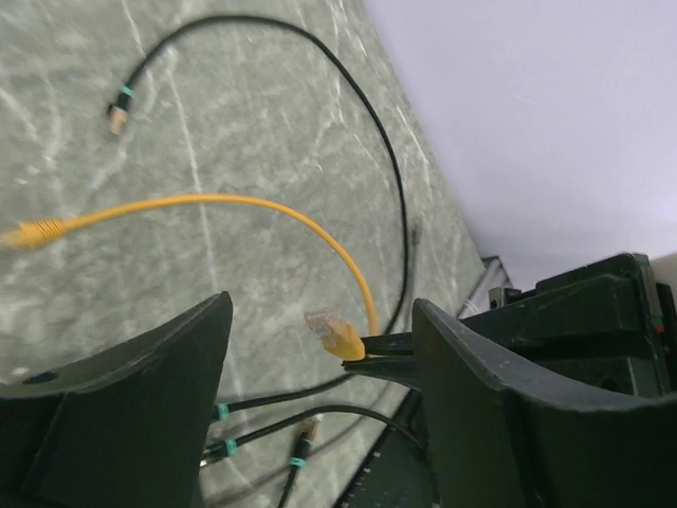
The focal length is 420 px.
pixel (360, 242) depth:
49.2 cm
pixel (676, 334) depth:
14.7 cm
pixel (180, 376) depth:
10.4 cm
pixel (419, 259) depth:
57.2 cm
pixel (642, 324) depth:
14.5 cm
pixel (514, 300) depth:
22.2 cm
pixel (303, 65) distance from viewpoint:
49.0 cm
